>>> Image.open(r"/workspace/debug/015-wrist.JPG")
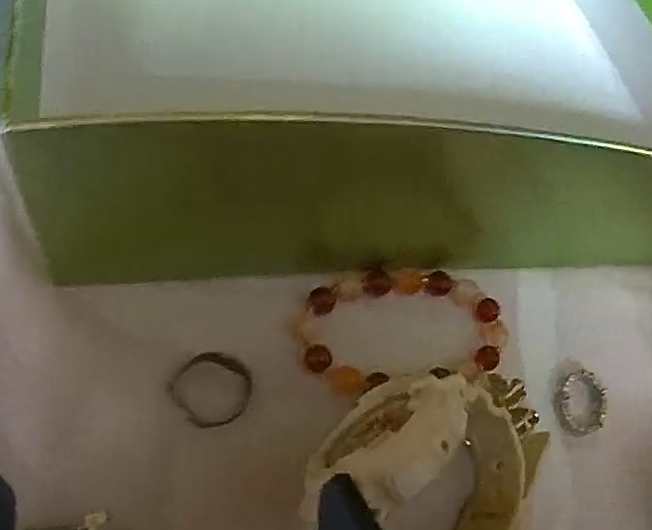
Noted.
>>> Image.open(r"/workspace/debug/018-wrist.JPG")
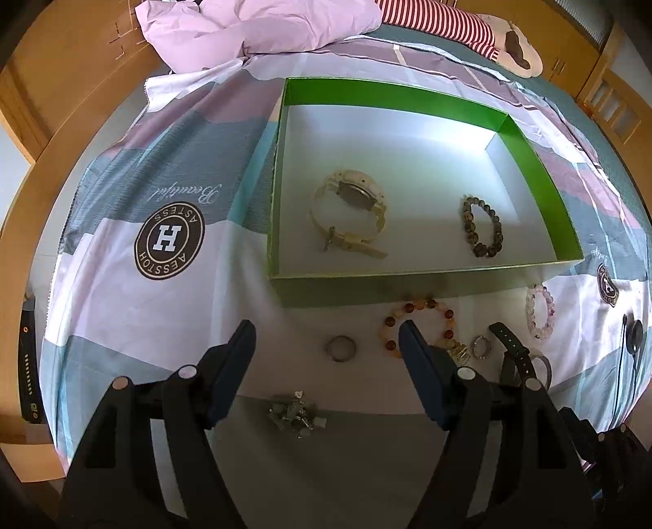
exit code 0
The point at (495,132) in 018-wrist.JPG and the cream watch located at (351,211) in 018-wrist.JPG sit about 0.24 m from each other.
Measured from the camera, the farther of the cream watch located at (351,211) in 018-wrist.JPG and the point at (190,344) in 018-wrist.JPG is the cream watch located at (351,211) in 018-wrist.JPG.
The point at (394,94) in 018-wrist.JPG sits 0.21 m from the camera.
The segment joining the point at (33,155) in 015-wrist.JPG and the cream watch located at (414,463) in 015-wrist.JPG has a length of 0.10 m.
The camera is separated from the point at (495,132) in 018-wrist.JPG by 0.24 m.
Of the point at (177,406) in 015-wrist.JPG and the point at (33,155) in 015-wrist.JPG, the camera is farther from the point at (177,406) in 015-wrist.JPG.
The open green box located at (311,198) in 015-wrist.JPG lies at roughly 0.13 m from the camera.
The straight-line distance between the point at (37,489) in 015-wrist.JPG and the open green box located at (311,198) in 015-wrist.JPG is 0.10 m.
